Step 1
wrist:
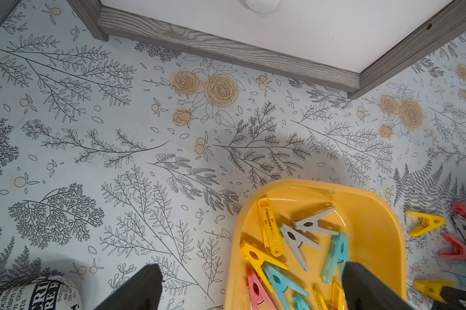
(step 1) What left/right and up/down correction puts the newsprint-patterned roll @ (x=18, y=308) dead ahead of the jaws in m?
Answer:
Left by 0.17 meters, down by 0.07 meters
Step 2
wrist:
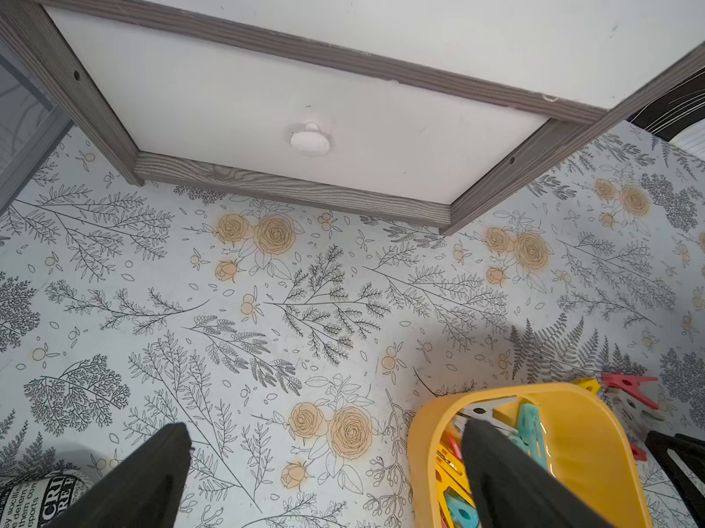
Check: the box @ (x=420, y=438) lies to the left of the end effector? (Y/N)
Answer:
N
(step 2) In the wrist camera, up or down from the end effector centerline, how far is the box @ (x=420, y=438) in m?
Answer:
Down by 0.13 meters
